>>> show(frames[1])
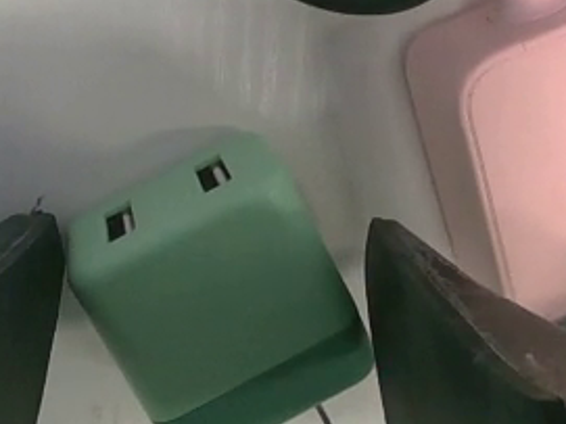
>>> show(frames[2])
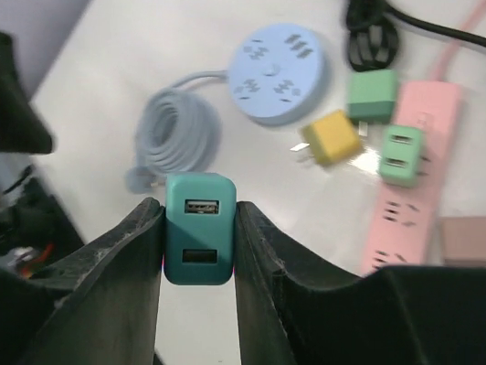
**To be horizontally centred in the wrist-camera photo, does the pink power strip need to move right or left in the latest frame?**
left

